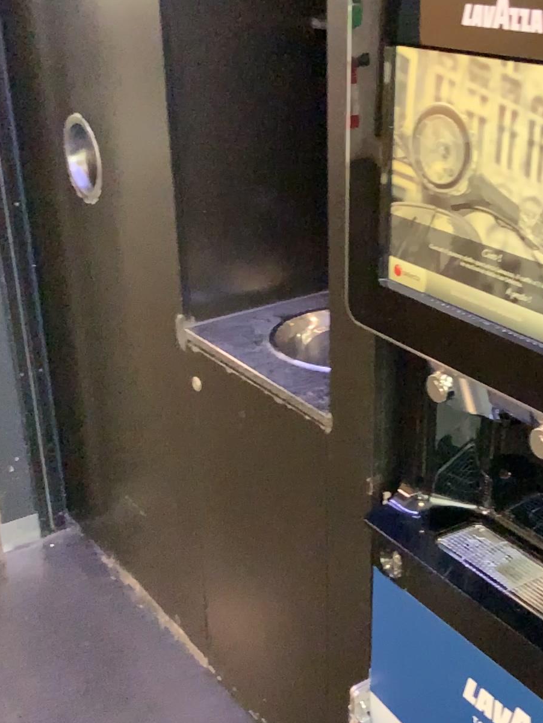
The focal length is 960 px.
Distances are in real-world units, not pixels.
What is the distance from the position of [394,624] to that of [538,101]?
0.86 metres

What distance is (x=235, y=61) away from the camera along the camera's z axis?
5.84 ft

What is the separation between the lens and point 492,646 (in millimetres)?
1248

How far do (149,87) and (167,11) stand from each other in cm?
14

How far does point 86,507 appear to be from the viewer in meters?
2.72

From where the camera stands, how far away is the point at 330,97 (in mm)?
1414

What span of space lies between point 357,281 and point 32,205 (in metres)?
1.37

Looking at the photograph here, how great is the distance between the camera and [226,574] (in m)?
2.04

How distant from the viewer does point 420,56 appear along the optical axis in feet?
3.49

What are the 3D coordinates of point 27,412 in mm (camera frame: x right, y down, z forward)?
(-638, 134, 2572)

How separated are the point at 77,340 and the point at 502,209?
1.63 metres

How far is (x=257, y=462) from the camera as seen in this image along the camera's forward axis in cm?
180

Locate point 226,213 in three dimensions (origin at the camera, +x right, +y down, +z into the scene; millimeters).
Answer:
(-86, -285, 1874)

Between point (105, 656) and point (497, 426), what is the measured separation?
1429 millimetres

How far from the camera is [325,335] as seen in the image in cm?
163

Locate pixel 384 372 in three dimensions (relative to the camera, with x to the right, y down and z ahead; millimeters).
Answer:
(173, 16, 1460)

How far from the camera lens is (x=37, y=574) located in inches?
102
